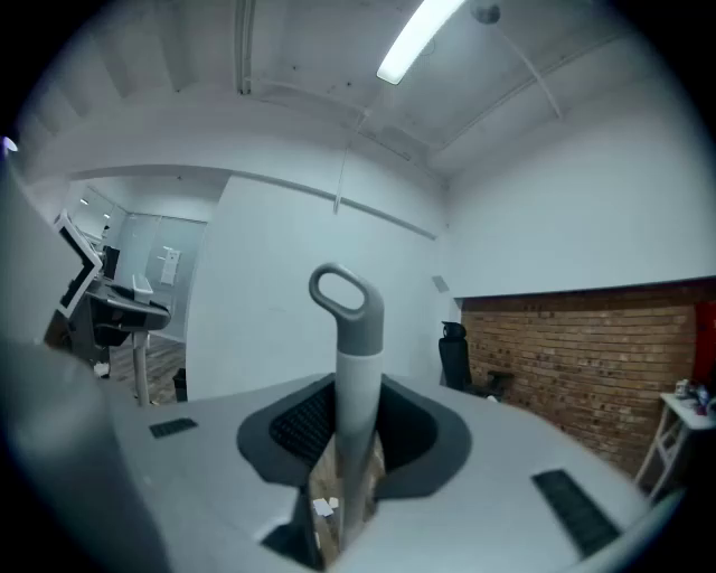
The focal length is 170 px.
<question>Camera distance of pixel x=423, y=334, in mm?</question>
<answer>1749 mm</answer>
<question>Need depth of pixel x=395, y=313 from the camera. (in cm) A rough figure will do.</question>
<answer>162 cm</answer>
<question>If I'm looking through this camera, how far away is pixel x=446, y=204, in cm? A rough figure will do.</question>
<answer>197 cm</answer>
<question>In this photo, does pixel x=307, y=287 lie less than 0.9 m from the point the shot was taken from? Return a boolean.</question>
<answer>false</answer>
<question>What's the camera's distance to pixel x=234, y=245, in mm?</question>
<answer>1125 mm</answer>
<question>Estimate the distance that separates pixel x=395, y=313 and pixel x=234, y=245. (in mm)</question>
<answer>1535 mm</answer>
